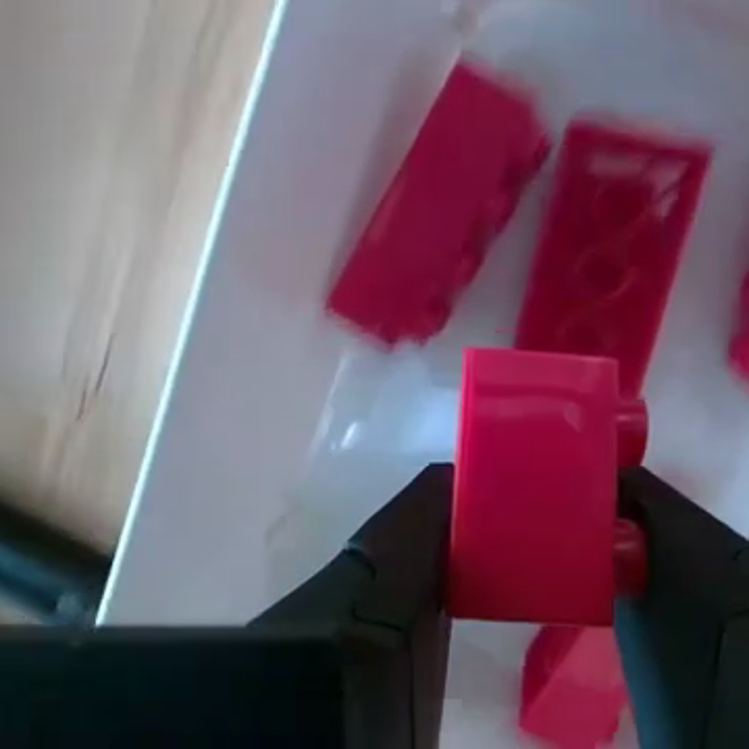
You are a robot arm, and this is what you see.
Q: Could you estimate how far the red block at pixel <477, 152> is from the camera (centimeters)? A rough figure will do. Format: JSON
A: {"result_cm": 15}
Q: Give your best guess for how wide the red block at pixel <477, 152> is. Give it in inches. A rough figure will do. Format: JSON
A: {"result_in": 1}
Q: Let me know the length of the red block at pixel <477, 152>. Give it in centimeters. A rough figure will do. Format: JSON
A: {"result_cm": 6}
